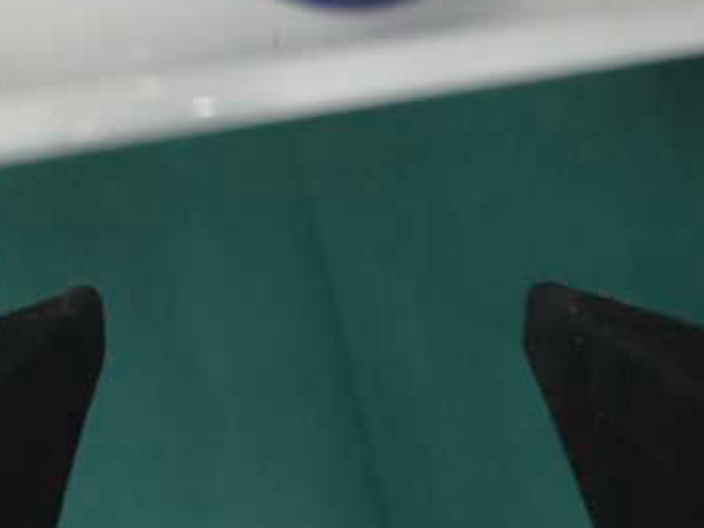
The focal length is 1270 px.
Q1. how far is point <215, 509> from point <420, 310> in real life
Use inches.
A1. About 2.3 inches apart.

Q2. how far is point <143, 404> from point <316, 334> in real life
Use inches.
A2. About 1.5 inches apart.

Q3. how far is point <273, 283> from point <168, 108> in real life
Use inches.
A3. About 2.1 inches apart.

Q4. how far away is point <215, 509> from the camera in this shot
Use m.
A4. It's about 0.243 metres away.

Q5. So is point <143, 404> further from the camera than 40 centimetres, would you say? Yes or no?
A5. no

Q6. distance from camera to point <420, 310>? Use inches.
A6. Depth: 10.4 inches.

